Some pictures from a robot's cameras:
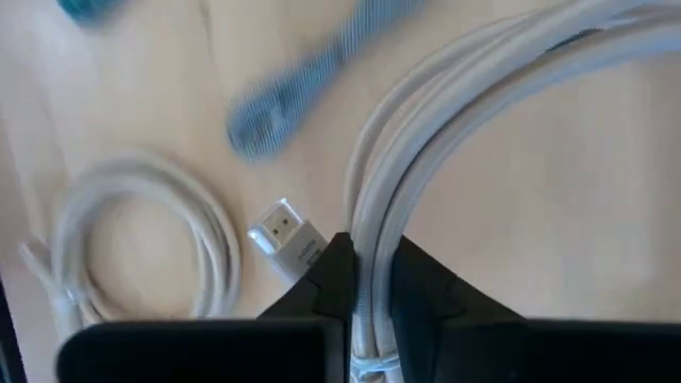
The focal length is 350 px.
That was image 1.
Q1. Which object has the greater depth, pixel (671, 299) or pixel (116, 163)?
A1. Pixel (116, 163).

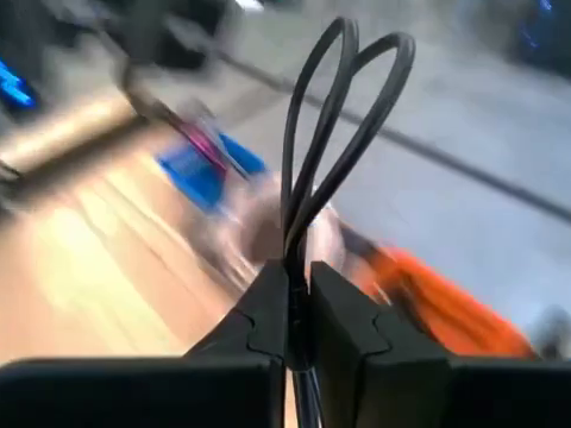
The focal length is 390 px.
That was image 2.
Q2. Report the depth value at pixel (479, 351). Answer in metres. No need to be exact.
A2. Approx. 0.43 m.

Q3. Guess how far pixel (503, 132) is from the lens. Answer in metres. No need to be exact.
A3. Approx. 2.03 m.

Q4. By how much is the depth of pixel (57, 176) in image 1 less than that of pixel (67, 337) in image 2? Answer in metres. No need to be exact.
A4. 0.19 m.

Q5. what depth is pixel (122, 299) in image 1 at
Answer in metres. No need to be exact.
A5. Approx. 0.27 m.

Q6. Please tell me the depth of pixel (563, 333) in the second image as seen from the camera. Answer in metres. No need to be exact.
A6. Approx. 0.42 m.

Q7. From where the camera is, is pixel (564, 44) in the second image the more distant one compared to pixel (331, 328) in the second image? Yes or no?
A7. Yes.

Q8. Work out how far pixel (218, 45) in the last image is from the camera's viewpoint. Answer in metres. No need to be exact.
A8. Approx. 0.26 m.

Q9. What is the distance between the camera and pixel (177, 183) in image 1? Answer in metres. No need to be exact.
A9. Approx. 0.25 m.

